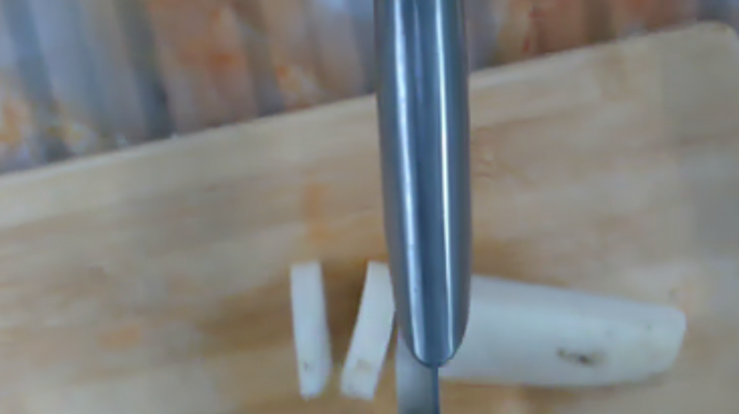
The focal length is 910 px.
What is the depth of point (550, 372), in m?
0.296
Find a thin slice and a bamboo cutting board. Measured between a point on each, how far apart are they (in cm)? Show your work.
Thin slice: pixel (305, 271), depth ≈ 31.2 cm
Bamboo cutting board: pixel (55, 299), depth ≈ 32.3 cm
Offset across the image ≈ 9.0 cm
Depth offset = 32.3 - 31.2 = 1.1 cm
Straight-line distance = √(offset across the image² + depth offset²) = √(9.0² + 1.1²) = 9.1 cm
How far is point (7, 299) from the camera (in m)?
0.323
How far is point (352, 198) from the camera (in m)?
0.315
